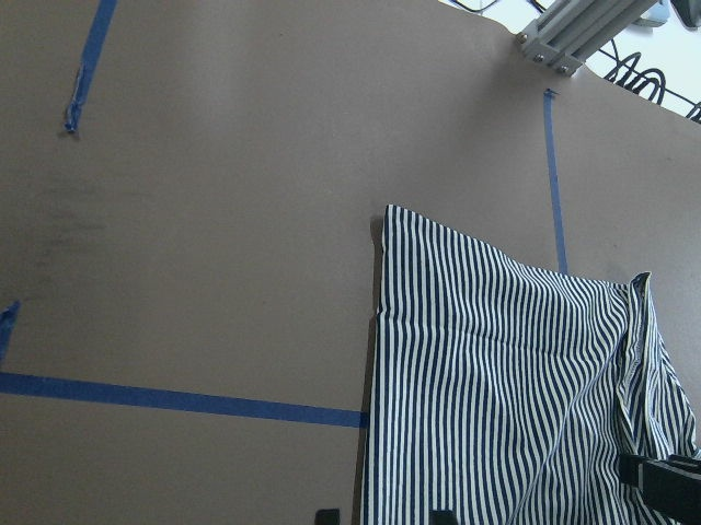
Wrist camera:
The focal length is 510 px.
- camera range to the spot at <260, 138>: 366 mm
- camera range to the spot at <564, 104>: 534 mm
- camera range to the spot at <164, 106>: 342 mm
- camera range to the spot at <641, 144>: 571 mm
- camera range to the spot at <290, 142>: 376 mm
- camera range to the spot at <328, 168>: 382 mm
